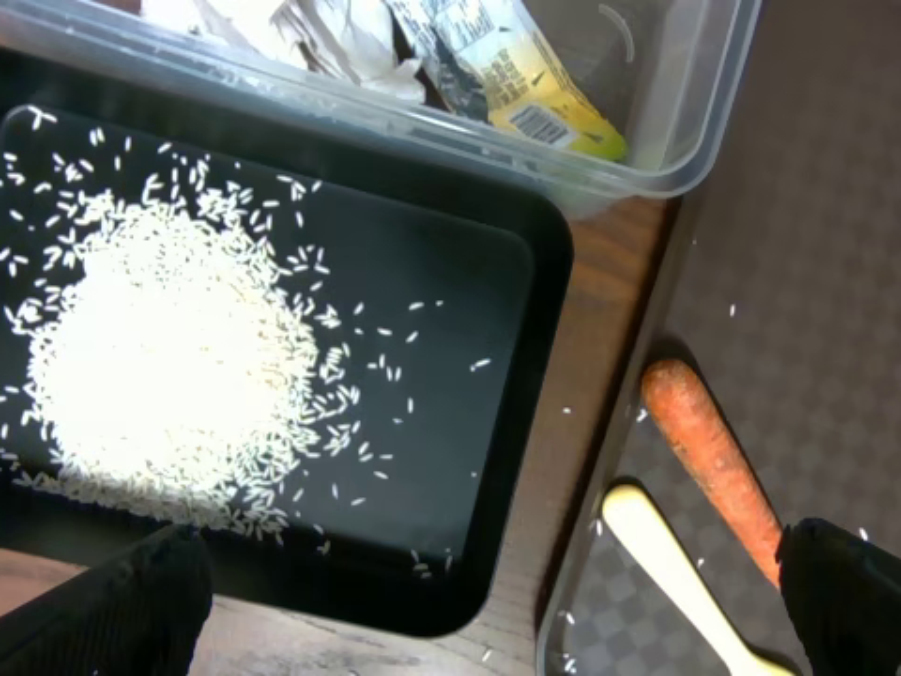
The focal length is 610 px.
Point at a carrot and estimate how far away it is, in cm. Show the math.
Location: (680, 404)
Opposite edges: (699, 485), (743, 457)
Span in pixels = √((743 - 699)² + (485 - 457)²) = 52 px
True span ≈ 2.5 cm
Distance from the camera = focal length × true span / span in pixels = 610 × 2.5 / 52 = 29.3 cm
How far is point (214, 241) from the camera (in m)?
0.275
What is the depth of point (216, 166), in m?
0.275
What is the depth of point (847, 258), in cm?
30.3
